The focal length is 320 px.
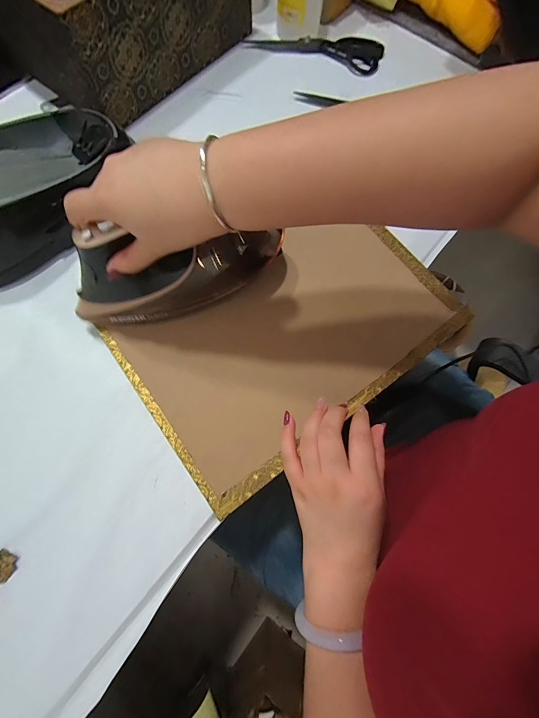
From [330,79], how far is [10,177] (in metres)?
0.504

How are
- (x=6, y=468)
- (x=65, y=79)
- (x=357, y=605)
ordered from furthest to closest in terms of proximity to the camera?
1. (x=65, y=79)
2. (x=6, y=468)
3. (x=357, y=605)

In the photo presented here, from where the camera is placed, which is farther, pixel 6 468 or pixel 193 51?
pixel 193 51

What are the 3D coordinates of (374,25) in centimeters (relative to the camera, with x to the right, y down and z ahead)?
(19.0, -60.3, 57.8)

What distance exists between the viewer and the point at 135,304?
0.352 metres

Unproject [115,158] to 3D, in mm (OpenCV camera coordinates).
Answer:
(-119, -156, 248)

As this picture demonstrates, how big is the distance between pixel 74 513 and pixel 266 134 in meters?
0.411

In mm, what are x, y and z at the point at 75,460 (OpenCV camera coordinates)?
(-224, 118, 370)

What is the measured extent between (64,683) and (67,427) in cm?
24.2

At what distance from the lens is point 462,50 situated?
55.1cm

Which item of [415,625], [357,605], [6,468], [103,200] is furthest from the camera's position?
[6,468]

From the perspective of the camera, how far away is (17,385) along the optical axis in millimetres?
388

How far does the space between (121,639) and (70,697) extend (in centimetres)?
5.8

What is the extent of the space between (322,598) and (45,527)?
0.970ft

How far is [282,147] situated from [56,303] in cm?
35.5

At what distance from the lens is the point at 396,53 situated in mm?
566

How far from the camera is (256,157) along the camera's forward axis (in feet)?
0.716

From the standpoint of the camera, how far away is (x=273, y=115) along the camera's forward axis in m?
0.509

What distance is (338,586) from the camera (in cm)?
27.9

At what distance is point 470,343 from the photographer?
106.3 centimetres

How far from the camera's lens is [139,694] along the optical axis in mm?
729

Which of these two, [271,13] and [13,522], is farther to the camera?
[271,13]

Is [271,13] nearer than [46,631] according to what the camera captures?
No
